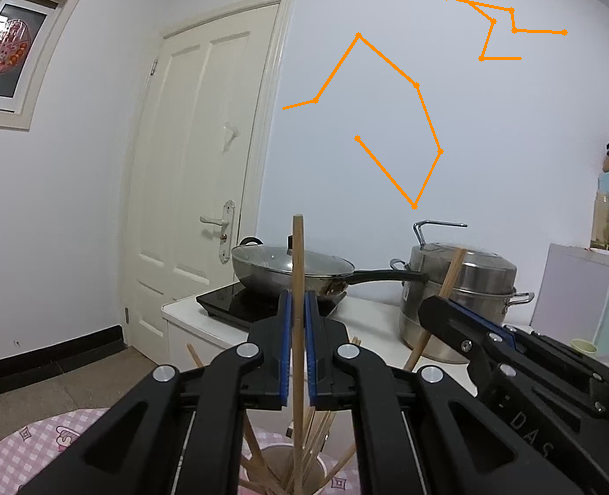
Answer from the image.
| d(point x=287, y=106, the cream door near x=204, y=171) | 17.7 in |
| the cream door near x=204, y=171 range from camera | 42.4 in |
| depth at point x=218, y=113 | 40.5 in |
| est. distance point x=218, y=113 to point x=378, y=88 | 26.6 in |
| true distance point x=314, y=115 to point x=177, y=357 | 34.4 in |
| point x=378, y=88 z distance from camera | 31.3 in |
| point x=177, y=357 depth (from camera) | 21.9 in |
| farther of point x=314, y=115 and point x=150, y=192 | point x=150, y=192 |
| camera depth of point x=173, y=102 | 44.5 in |
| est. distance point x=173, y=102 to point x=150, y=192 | 19.2 in |
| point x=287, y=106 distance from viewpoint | 36.1 in |
